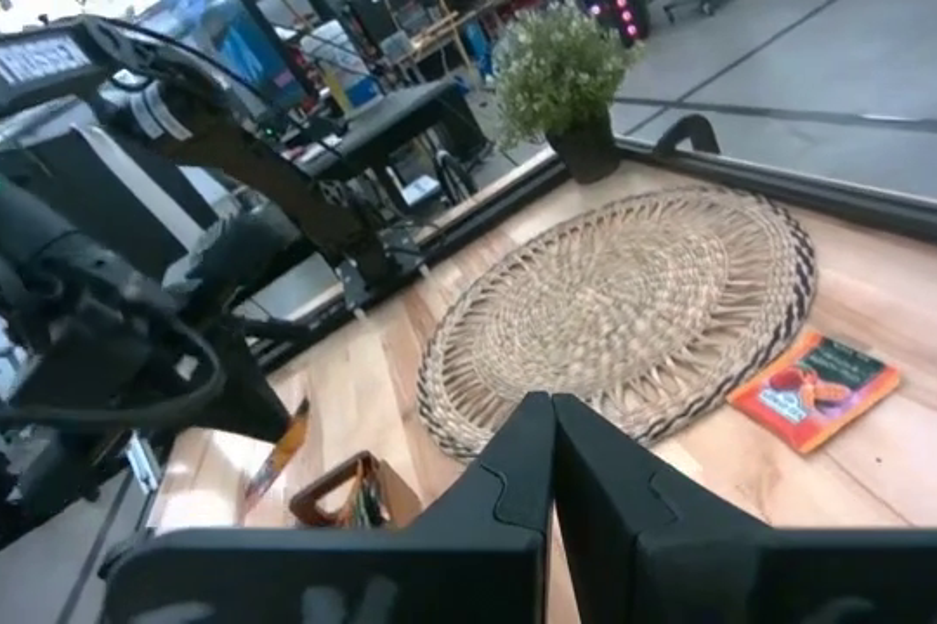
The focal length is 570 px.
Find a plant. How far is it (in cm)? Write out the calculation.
Position in the image: (561, 58)
Edge pixels: (495, 78), (631, 61)
Apparent size = sqrt((631 - 495)^2 + (78 - 61)^2) = 137 px
Actual size ≈ 16.2 cm
Depth = focal length * actual size / apparent size = 570 * 16.2 / 137 = 67.4 cm
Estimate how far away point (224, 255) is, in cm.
29.6
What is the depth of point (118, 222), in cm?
325.2
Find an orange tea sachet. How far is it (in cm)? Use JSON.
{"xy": [825, 382], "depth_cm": 34.2}
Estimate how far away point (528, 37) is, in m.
0.651
